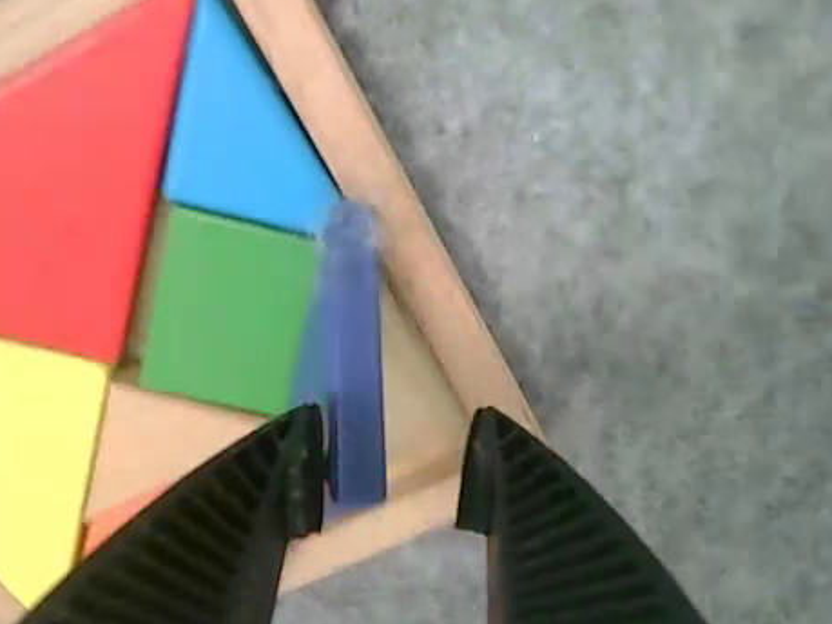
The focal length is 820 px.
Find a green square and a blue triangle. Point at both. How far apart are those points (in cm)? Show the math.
Green square: pixel (236, 282), depth ≈ 14.3 cm
Blue triangle: pixel (245, 160), depth ≈ 13.5 cm
Difference in the image plane ≈ 2.0 cm
Depth difference = 14.3 - 13.5 = 0.8 cm
Distance = √(difference in the image plane² + depth difference²) = √(2.0² + 0.8²) = 2.2 cm
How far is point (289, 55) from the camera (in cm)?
12.9
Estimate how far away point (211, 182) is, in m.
0.136
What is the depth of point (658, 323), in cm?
16.2
